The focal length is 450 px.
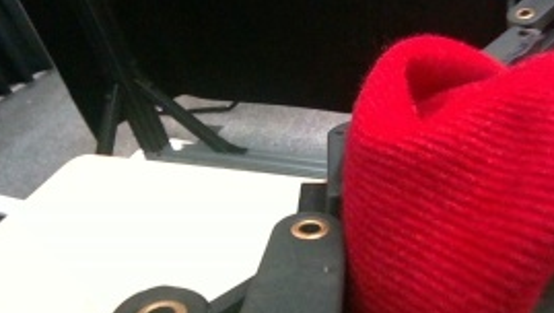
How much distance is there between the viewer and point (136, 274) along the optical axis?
0.46m

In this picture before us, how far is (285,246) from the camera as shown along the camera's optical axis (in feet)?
0.25

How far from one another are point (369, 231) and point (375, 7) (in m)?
1.19

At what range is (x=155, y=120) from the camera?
1679 millimetres

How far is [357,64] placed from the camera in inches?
51.18

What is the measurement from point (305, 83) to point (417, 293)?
1.40 metres

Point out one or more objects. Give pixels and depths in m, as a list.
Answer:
- red fabric (513,206): 0.054 m

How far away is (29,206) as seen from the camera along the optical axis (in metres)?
0.59

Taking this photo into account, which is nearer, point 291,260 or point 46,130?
point 291,260

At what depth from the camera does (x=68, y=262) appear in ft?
1.63

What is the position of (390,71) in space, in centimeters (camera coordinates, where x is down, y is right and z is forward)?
(-1.6, 2.1, 7.9)

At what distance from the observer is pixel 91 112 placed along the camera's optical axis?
1.57 metres

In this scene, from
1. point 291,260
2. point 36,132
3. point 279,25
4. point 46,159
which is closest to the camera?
point 291,260

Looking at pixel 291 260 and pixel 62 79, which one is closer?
pixel 291 260

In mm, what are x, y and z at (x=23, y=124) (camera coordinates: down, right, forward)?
(-144, -1116, 2132)

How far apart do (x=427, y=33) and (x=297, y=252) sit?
1.19 meters

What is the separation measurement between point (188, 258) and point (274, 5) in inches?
39.35

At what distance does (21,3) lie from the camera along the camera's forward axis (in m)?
1.31
